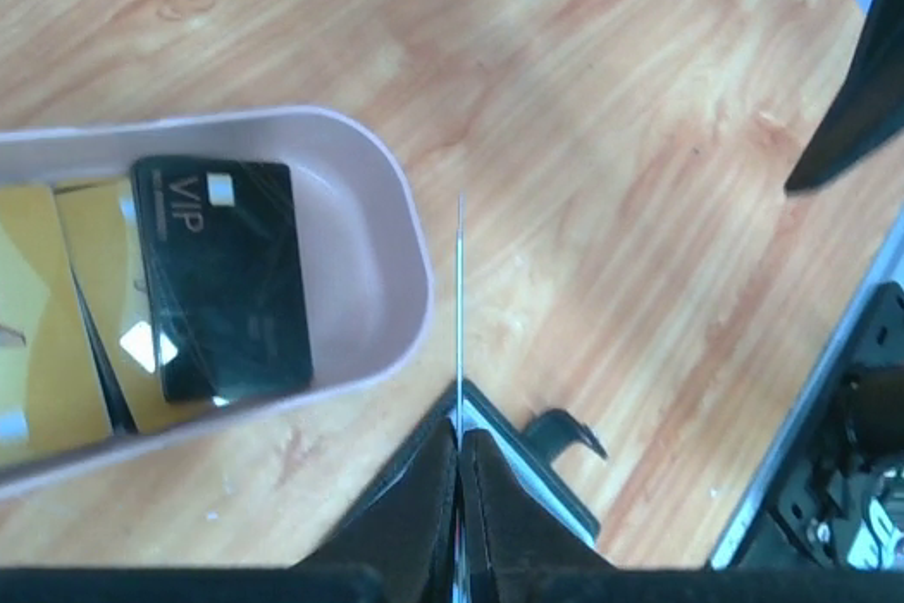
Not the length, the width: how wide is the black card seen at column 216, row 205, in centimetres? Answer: approx. 5.4 cm
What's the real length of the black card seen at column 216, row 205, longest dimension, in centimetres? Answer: approx. 8.7 cm
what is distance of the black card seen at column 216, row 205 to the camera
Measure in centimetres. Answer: approx. 26.9 cm
